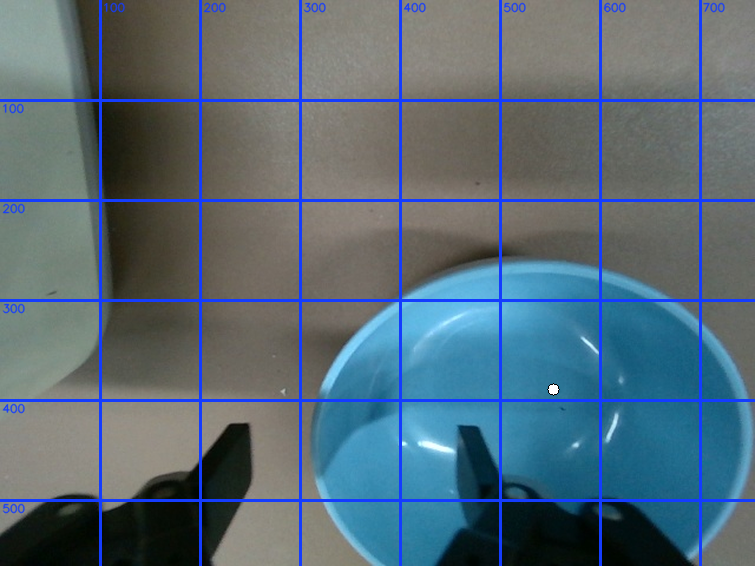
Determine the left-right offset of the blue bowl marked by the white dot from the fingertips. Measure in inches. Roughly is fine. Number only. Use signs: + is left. -3
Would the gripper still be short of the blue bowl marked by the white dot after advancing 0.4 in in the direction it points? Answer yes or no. yes
